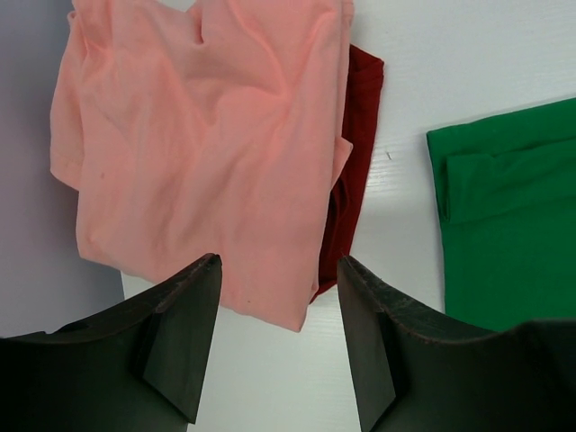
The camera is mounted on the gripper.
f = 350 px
The axial distance from the jaws to the green t-shirt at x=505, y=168 is 9.9 cm.
The axial distance from the jaws to the pink cloth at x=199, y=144 is 14.1 cm.
The left-right offset of the green t-shirt with respect to the end effector is 15.6 cm to the right.
The left/right displacement of the pink cloth relative to the tool tip is 6.6 cm to the left.
